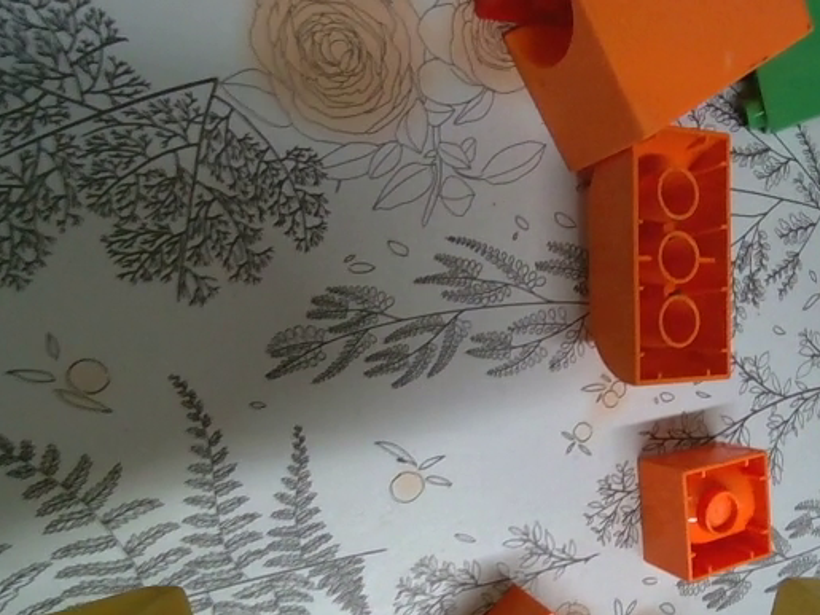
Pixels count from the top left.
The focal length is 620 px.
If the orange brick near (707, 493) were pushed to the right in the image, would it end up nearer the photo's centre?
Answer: no
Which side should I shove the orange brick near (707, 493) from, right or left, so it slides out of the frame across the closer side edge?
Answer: left
